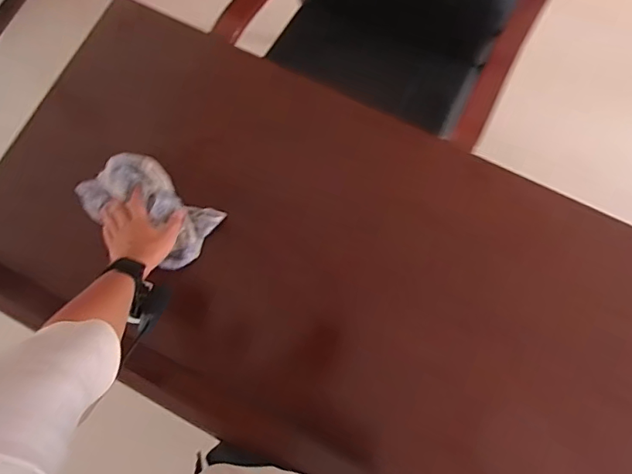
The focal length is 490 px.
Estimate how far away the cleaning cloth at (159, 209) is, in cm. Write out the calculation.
Opposite edges: (82, 181), (193, 261)
Physical span ~ 22.0 cm
Span in pixels = sqrt((193 - 82)**2 + (261 - 181)**2) = 137 px
Distance = focal length * physical span / span in pixels = 490 * 22.0 / 137 = 78.7 cm
